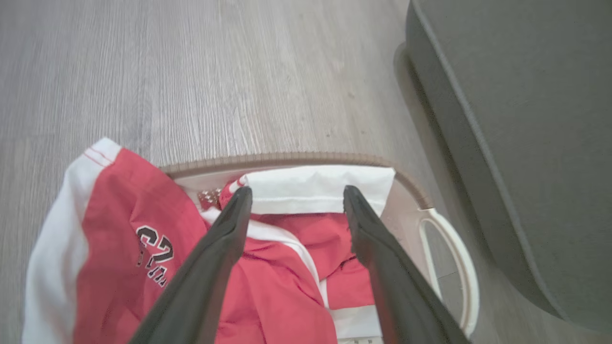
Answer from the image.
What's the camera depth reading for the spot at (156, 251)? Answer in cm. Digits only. 17.7
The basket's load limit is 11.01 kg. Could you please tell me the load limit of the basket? The basket's load limit is 11.01 kg.
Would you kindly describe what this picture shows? Two dark gripper fingers reach over a pale basket of red and white clothing on a grey wood-look floor, with a dark grey padded piece of furniture to the right.
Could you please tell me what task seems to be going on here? The gripper seems to be handling clothes in a laundry basket, either putting them in or taking them out.
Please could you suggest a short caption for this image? A gripper hovers over a basket of red and white clothes.
